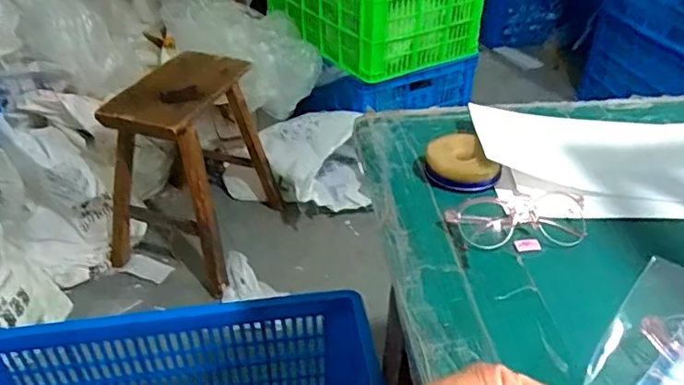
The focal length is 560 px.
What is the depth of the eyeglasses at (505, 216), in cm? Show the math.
Opposite edges: (445, 221), (584, 215)
Real size ≈ 12.1 cm
Apparent size = √((584 − 445)² + (221 − 215)²) = 139 px
Distance from the camera = focal length × real size / apparent size = 560 × 12.1 / 139 = 48.7 cm
